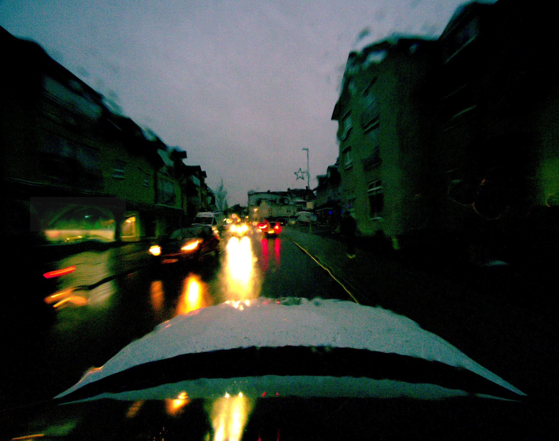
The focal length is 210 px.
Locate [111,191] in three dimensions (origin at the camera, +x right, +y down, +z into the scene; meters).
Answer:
(-10.74, -1.68, 13.08)

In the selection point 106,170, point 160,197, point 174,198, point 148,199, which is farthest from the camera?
point 174,198

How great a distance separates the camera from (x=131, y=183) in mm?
15058

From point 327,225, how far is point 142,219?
22713mm

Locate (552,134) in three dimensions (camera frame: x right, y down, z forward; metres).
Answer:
(4.97, -1.54, 3.87)

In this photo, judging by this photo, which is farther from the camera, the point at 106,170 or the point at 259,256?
the point at 106,170

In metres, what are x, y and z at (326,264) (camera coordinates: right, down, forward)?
(1.44, 1.48, 6.95)

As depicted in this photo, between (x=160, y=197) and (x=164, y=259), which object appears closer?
(x=164, y=259)

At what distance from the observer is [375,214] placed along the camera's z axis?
1323cm

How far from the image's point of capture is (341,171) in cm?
1796

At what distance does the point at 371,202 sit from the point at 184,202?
2242 cm

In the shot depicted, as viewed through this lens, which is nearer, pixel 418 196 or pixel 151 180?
pixel 418 196

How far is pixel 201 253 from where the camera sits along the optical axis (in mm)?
7950

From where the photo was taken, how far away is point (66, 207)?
10.2 metres

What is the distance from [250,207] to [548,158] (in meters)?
70.6

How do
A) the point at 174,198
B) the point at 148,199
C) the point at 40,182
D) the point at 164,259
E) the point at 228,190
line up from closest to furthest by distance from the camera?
1. the point at 164,259
2. the point at 40,182
3. the point at 148,199
4. the point at 174,198
5. the point at 228,190

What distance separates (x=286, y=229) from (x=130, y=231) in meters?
13.4

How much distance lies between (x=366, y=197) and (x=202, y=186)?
29183 mm

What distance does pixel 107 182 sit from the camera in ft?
42.0

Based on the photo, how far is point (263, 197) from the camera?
250 feet

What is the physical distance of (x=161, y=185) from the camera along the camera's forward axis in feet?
63.9

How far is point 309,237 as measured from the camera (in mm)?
16677

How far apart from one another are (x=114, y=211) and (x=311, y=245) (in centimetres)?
1257
